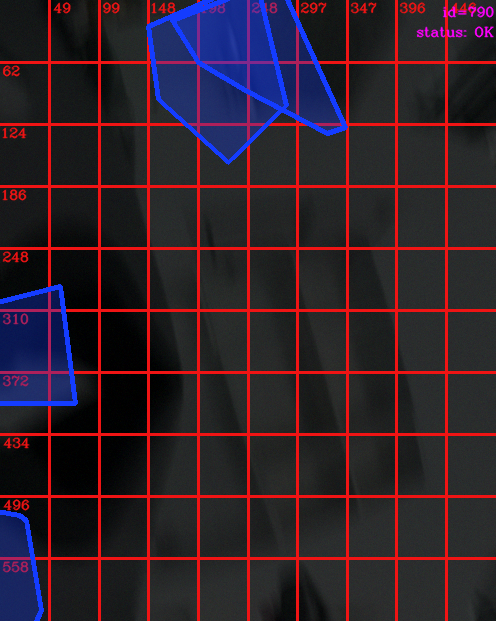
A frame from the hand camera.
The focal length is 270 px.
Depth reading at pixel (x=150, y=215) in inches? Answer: Approx. 48.5 inches
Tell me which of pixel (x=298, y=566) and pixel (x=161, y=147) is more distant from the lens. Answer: Pixel (x=161, y=147)
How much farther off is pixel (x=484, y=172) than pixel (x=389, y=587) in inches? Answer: Approx. 28.1 inches
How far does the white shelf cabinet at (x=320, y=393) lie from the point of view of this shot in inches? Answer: Approx. 36.1 inches
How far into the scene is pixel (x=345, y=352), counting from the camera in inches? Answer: Approx. 43.1 inches
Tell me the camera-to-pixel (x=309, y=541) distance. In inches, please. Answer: Approx. 34.5 inches
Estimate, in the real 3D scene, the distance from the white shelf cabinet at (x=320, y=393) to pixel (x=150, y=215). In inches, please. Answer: Approx. 41.7 inches
